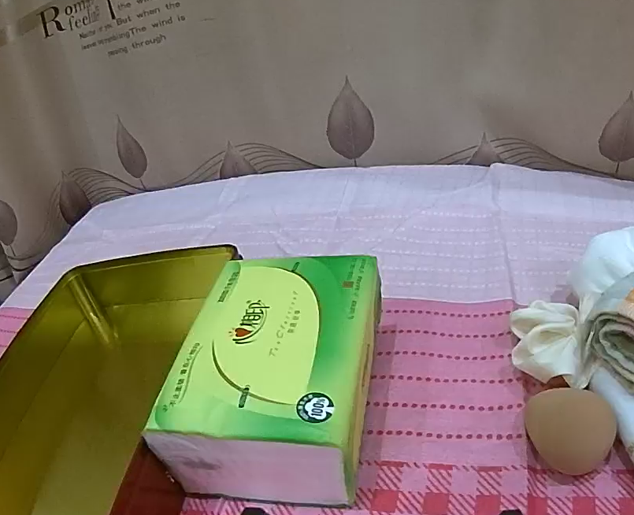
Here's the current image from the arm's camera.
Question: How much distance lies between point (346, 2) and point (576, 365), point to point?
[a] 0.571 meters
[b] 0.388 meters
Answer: b

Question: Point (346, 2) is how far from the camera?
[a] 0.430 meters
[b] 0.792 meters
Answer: a

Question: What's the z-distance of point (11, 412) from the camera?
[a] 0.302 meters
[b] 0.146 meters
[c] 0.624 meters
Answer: a

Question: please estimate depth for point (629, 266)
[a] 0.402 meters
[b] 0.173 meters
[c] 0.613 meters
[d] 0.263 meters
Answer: d

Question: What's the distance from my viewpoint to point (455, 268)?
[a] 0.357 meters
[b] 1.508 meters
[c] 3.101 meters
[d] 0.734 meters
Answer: a

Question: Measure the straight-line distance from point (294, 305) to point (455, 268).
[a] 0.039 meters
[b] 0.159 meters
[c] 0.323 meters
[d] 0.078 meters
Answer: b

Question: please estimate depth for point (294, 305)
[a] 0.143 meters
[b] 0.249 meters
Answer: b

